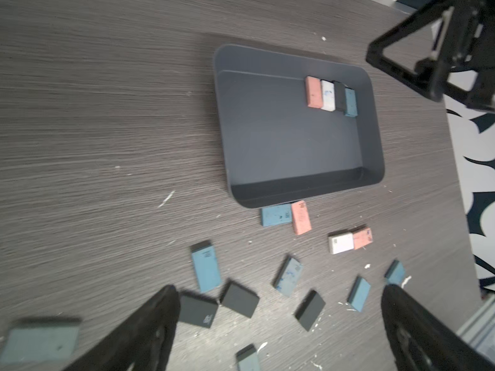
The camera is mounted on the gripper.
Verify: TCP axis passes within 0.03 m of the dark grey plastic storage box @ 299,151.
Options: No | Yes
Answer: No
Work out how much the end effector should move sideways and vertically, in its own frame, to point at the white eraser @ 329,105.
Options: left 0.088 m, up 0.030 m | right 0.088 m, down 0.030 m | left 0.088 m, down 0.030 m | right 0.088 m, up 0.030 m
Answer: right 0.088 m, up 0.030 m
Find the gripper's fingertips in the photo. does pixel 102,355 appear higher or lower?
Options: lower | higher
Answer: lower
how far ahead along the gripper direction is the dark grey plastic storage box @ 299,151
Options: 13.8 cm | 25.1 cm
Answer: 25.1 cm
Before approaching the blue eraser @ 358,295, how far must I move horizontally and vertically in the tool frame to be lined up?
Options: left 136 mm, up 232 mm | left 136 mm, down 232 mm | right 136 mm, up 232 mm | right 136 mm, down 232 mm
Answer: right 136 mm, down 232 mm
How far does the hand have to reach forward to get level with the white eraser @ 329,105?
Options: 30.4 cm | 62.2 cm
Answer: 30.4 cm
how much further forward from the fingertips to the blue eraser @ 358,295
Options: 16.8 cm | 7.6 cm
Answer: 16.8 cm
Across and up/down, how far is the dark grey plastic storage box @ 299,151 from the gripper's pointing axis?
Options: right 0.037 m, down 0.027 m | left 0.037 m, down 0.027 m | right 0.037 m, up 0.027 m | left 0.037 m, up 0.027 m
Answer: right 0.037 m, down 0.027 m
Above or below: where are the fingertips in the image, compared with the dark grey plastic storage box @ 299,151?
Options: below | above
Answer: below
